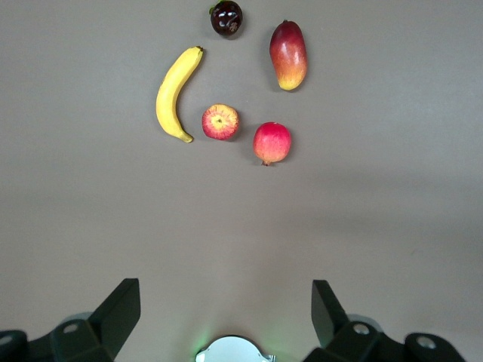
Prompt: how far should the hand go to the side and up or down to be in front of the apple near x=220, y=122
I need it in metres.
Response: Left: 0.035 meters / up: 0.145 meters

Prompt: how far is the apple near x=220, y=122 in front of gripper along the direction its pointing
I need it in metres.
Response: Approx. 0.411 meters

